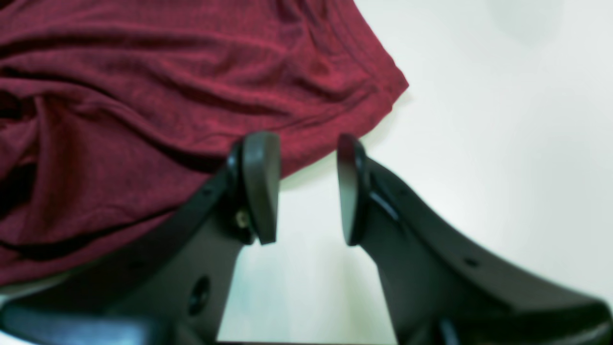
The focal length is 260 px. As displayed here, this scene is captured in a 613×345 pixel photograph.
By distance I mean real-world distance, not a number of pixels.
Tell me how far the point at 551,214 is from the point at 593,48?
0.500ft

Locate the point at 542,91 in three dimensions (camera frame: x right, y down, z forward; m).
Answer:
(0.183, -0.063, 0.202)

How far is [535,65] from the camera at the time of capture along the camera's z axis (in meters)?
0.206

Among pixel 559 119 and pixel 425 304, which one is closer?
pixel 425 304

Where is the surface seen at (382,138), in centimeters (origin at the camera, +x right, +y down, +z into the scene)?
(5.3, -2.4, 18.6)

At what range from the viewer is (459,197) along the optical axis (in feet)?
0.596

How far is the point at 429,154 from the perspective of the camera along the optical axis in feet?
0.610

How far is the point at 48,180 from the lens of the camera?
0.154m

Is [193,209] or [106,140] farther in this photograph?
[106,140]

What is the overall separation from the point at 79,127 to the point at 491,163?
28.2 cm

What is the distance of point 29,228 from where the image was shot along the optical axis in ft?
0.494

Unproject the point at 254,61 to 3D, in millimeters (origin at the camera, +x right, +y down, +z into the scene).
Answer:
(-37, -78, 184)

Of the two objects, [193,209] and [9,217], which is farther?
[9,217]

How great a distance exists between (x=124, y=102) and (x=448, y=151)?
0.225 m

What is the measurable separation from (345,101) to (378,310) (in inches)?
5.45

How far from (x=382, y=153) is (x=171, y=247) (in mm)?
152

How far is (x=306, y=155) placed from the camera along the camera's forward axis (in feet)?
0.563

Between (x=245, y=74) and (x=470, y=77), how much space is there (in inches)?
6.61

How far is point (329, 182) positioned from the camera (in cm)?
17.7

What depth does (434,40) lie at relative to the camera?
203 mm

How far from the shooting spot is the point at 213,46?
0.596ft
